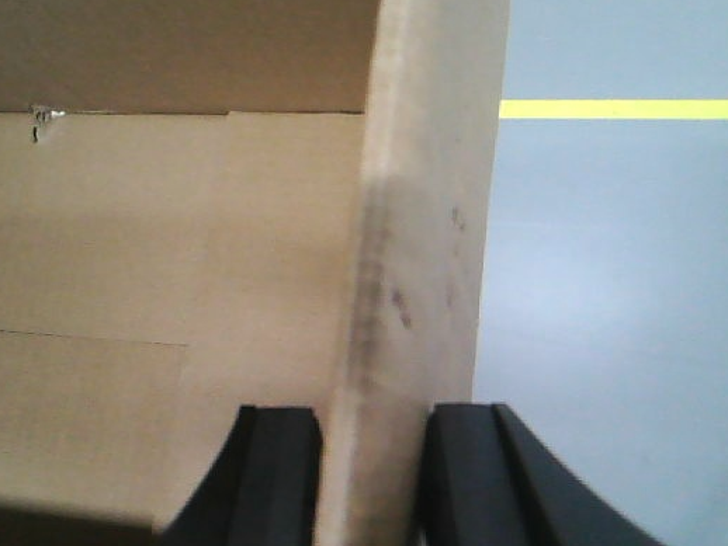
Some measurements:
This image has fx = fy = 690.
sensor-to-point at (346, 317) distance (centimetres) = 8.7
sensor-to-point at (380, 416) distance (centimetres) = 8.6
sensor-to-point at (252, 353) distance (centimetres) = 33.5
